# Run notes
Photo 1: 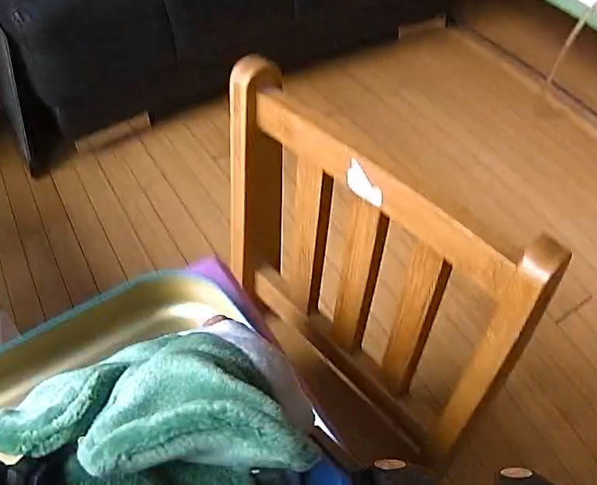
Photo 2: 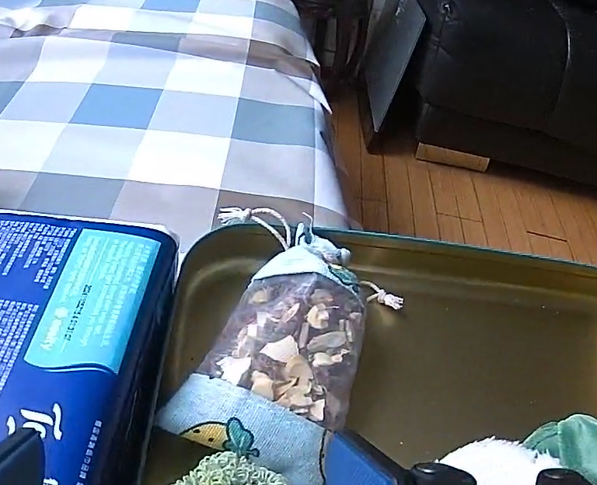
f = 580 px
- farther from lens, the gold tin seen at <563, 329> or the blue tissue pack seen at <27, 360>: the gold tin
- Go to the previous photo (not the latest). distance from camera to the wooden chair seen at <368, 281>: 364 millimeters
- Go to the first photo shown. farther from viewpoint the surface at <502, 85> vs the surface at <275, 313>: the surface at <502, 85>
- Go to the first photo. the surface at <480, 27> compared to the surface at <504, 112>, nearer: the surface at <504, 112>
